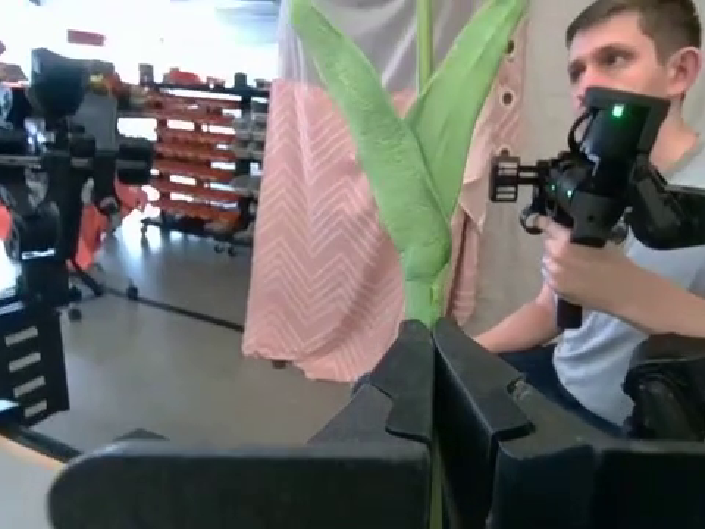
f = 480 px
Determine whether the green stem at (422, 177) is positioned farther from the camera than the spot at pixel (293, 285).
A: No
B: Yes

A

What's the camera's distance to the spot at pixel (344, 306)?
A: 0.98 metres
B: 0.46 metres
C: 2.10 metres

C

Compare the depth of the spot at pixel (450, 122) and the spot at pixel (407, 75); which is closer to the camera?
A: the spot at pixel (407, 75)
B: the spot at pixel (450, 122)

B

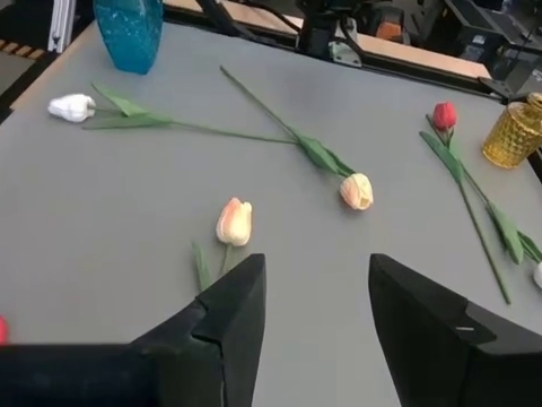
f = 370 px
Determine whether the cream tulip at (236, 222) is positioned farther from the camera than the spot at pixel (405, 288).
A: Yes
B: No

A

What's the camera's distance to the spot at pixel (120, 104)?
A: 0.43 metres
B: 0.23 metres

A

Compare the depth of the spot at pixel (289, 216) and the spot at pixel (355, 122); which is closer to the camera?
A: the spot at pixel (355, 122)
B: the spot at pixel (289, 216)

B

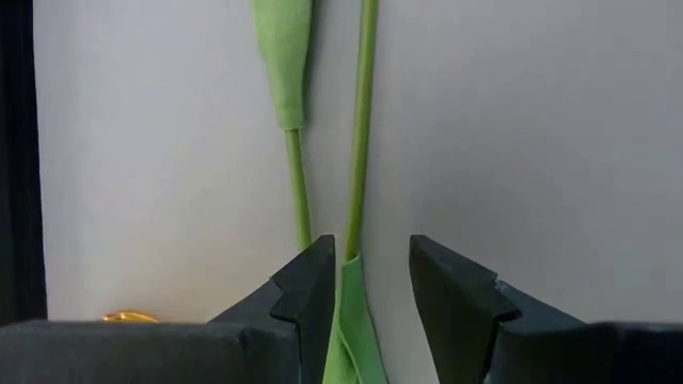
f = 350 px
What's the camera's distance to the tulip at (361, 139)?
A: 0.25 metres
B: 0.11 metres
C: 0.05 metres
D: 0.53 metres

B

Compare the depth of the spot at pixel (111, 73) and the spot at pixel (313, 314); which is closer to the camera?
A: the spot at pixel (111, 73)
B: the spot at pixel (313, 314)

B

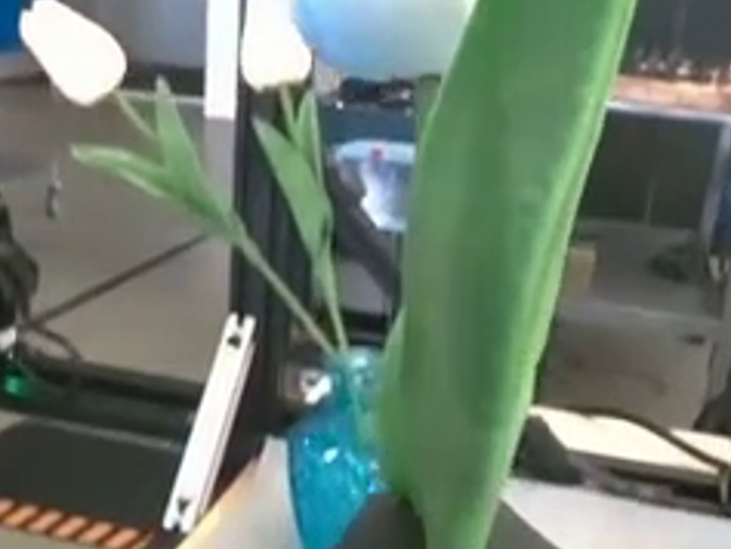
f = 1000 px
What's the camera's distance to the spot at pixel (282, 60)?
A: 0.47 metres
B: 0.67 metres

A

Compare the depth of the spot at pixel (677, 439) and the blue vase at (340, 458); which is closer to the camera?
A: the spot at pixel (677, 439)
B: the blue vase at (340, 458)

B

